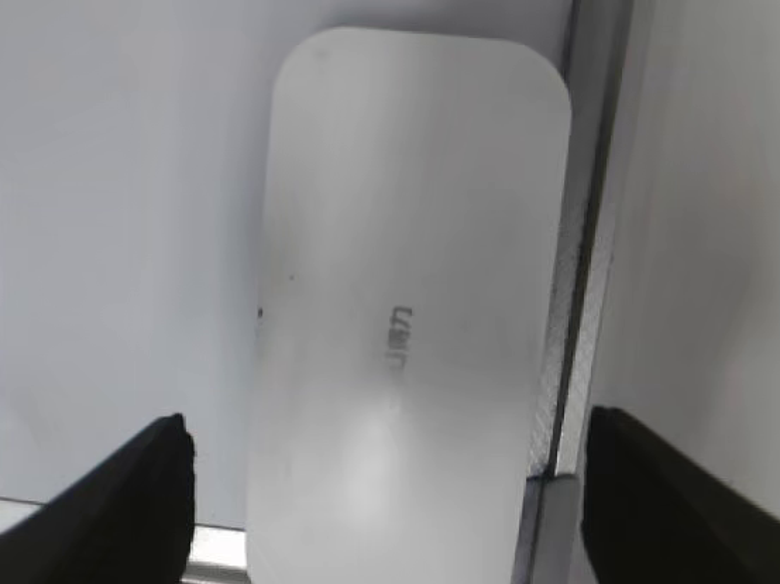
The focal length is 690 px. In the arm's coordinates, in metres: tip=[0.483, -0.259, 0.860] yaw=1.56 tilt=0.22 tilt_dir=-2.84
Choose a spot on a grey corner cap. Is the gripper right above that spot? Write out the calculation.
Grey corner cap: at (552, 564)
Going straight down, the gripper lands at: (393, 391)
Error right in the picture ≈ 0.041 m
Error up in the picture ≈ -0.053 m
Picture right, in the arm's axes = (cos(yaw), sin(yaw)) = (cos(1.56), sin(1.56)) = (0.011, 1.000)
Picture up, in the arm's axes = (-sin(yaw), cos(yaw)) = (-1.000, 0.011)
Move = error right * picture right + error up * picture up = 0.041 * (0.011, 1.000) + (-0.053) * (-1.000, 0.011) = (0.053, 0.040) m
Target = tip + move = (0.483, -0.259) + (0.053, 0.040) = (0.536, -0.219) m
Length of the move = sqrt(0.053^2 + 0.040^2) = 0.066 m
Lined up (within 0.02 m)? 0.066 >= 0.02, so no
